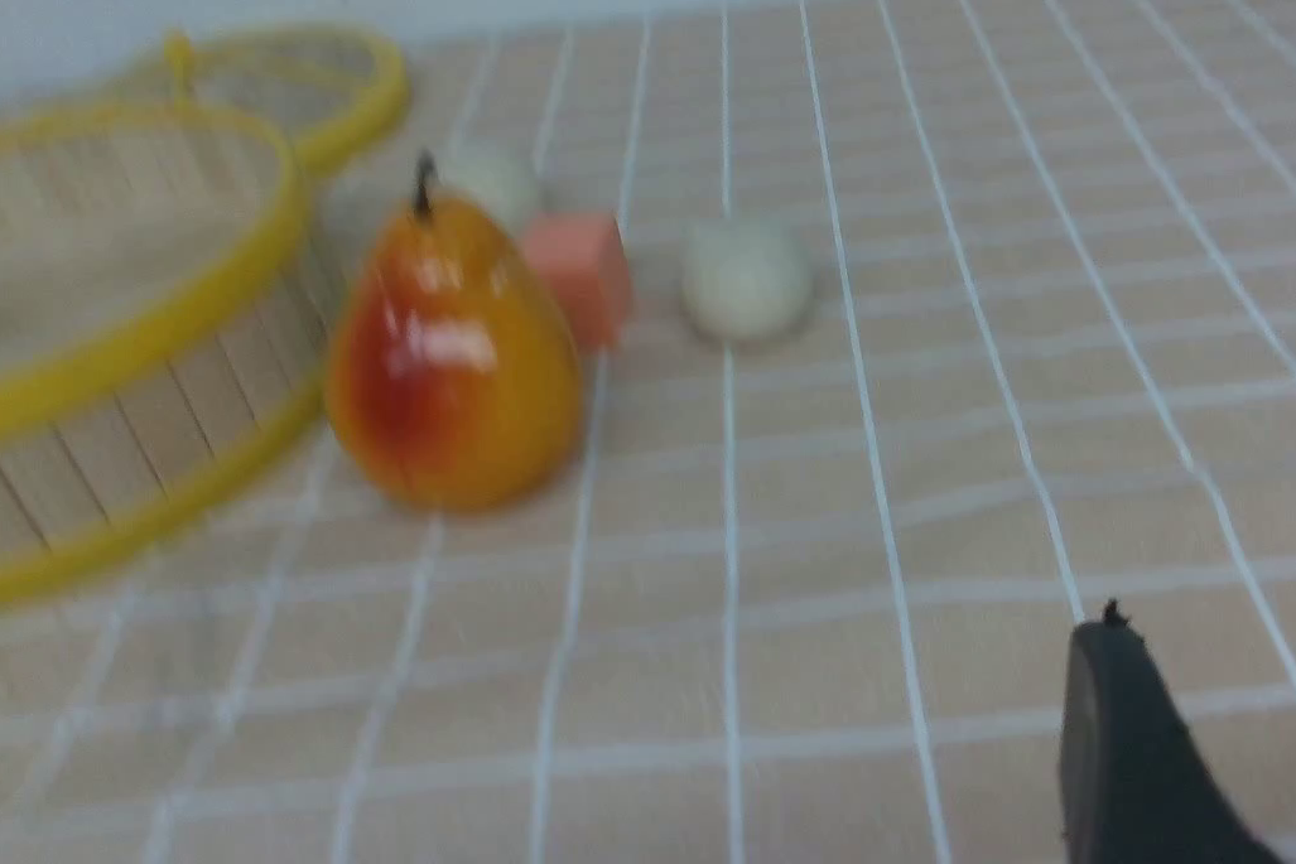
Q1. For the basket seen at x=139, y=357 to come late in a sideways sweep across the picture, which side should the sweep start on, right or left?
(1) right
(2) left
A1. (1) right

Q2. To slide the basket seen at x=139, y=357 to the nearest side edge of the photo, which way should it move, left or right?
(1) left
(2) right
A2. (1) left

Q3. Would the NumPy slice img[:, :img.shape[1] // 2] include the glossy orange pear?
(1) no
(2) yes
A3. (2) yes

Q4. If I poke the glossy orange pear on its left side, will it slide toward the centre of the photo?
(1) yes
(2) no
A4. (1) yes

